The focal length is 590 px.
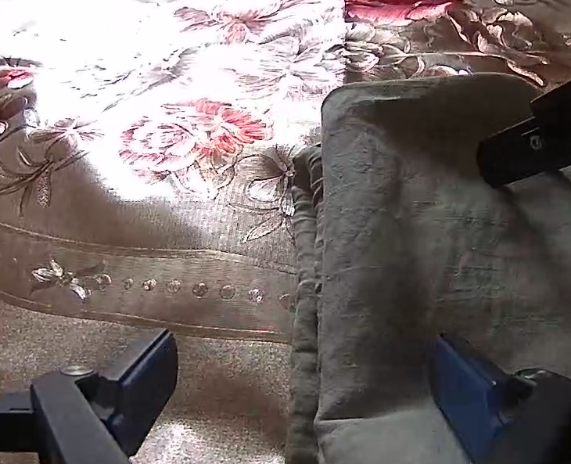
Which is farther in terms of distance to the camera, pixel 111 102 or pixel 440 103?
pixel 111 102

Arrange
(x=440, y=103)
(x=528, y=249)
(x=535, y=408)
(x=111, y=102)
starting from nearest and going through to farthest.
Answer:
1. (x=535, y=408)
2. (x=528, y=249)
3. (x=440, y=103)
4. (x=111, y=102)

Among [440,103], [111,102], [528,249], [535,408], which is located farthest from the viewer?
[111,102]

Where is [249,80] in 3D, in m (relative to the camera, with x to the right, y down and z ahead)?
(-0.021, -0.085, 0.322)

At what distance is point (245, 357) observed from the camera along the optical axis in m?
0.194

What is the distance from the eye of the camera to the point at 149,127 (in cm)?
28.9

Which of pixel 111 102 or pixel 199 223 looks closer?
pixel 199 223

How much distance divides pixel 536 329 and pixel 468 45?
0.771 feet

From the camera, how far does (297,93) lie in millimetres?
306

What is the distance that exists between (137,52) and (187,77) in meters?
0.059

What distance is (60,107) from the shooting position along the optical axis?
30.8 centimetres

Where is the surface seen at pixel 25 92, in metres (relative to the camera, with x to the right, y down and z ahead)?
(-0.159, -0.084, 0.325)

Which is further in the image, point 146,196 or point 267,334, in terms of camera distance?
point 146,196

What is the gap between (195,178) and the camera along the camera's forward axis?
0.842 ft

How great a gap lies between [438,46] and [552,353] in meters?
0.239

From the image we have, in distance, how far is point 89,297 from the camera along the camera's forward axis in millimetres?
220

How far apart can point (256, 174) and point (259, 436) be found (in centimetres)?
12.0

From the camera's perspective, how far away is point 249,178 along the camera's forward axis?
0.255 meters

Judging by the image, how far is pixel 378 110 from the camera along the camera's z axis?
191mm

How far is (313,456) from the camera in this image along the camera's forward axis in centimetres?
16.3

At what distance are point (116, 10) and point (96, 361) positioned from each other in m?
0.310

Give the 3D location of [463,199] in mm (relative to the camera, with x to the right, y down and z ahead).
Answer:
(56, -10, 178)
